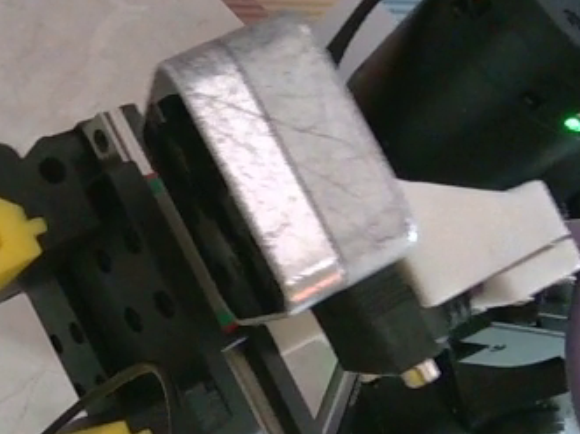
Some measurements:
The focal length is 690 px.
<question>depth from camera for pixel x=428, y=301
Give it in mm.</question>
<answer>I'd estimate 110 millimetres.</answer>
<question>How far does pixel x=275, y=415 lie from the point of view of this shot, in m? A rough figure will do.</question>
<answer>0.16 metres or so.</answer>
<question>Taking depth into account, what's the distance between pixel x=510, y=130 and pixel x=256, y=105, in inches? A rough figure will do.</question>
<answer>Roughly 4 inches in a straight line.</answer>
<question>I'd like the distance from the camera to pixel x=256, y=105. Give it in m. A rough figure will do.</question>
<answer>Looks like 0.10 metres.</answer>
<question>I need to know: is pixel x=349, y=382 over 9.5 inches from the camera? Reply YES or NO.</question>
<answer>YES</answer>
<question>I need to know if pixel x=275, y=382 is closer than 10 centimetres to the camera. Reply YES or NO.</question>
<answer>NO</answer>
